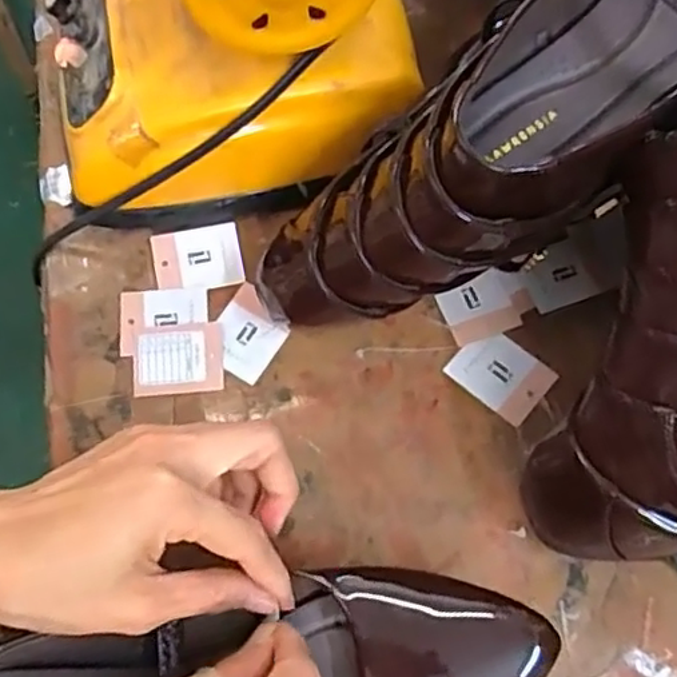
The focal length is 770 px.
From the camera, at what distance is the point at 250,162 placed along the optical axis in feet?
1.38

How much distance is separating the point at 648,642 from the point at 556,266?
0.20m

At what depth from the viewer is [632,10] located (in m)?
0.33

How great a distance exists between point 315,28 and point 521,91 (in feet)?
0.35

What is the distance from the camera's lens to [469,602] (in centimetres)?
33.1

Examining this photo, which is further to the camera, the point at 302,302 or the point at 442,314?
the point at 442,314

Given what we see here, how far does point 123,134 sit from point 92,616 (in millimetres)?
246

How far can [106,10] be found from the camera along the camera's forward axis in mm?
431

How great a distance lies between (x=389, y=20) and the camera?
0.39 metres

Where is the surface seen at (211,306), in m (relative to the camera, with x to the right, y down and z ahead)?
(-0.072, -0.019, 0.435)

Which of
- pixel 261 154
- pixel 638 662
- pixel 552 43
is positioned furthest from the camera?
pixel 261 154

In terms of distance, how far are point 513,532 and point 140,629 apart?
19.0 cm

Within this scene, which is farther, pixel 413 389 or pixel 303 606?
pixel 413 389

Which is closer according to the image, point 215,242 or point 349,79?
point 349,79

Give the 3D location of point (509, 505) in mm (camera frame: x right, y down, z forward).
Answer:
(87, 85, 393)

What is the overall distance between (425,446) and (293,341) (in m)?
0.09

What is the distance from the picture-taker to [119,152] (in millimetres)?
411

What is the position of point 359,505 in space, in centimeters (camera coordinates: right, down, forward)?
(1.1, 8.5, 39.2)

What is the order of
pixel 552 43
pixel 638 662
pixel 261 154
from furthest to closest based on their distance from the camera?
1. pixel 261 154
2. pixel 638 662
3. pixel 552 43

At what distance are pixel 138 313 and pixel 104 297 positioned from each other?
0.02 m

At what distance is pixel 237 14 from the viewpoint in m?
0.35

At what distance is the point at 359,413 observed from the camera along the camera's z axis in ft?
1.35

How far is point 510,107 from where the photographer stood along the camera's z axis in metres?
0.33
